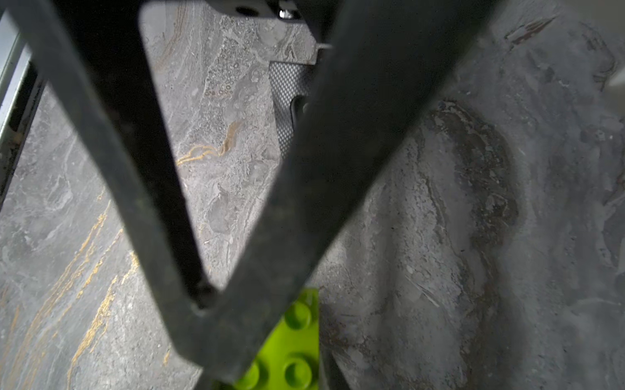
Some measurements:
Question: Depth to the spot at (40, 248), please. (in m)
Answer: I'd say 0.181m.

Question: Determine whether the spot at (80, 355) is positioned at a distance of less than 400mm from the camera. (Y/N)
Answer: Y

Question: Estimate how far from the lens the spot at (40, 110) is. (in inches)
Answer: Its depth is about 8.2in.

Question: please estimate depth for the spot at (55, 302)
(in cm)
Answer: 17.4cm, roughly.

